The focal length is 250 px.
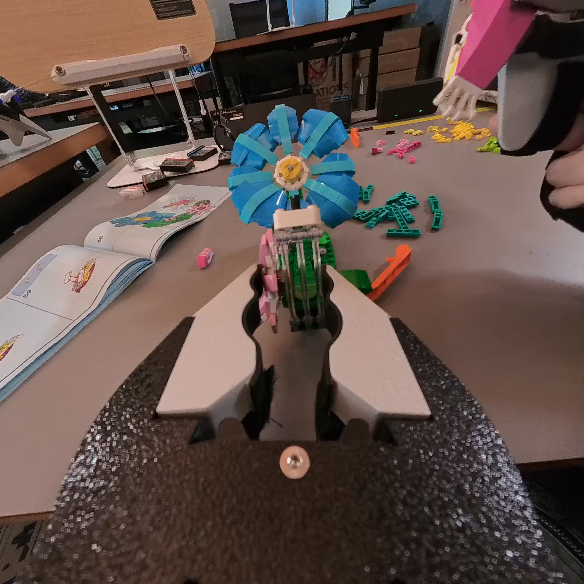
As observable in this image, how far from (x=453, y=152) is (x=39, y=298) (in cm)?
56.9

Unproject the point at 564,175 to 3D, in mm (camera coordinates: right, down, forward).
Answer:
(172, -74, 155)

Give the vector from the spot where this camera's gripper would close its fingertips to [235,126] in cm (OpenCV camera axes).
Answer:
(-13.7, -38.6, 44.2)

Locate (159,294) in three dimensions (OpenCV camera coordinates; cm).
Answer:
(-12.9, 0.3, 23.8)

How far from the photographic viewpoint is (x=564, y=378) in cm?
13.9

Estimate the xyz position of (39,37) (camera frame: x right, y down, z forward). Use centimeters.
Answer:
(-36.2, -36.5, 35.1)

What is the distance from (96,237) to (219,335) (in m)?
0.329

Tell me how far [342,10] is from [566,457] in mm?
2748

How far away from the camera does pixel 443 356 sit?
0.517ft

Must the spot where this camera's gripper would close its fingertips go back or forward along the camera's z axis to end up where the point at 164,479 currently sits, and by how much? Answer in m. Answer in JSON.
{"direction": "back", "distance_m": 0.105}

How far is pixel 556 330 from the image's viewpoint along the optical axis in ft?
0.524

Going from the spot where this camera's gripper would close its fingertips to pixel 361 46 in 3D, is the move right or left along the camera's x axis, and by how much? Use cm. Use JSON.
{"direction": "right", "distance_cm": 38.5}

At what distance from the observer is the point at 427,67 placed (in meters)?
3.191

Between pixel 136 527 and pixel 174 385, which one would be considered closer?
pixel 136 527

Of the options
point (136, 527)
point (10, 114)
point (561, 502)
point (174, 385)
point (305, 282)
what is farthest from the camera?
point (10, 114)

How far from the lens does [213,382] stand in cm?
7.0

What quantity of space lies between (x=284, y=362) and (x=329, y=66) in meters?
4.113

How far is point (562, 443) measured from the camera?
0.119 metres

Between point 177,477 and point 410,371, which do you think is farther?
point 410,371

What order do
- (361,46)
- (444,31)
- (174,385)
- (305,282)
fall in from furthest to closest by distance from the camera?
1. (444,31)
2. (361,46)
3. (305,282)
4. (174,385)

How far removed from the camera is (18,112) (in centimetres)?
47.6

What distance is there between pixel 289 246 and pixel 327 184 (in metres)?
0.094

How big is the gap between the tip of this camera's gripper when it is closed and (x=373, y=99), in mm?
2182

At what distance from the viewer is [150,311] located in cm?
22.3

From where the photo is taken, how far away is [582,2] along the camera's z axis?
0.094m

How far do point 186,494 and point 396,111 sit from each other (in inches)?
27.22

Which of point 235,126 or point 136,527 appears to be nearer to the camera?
point 136,527
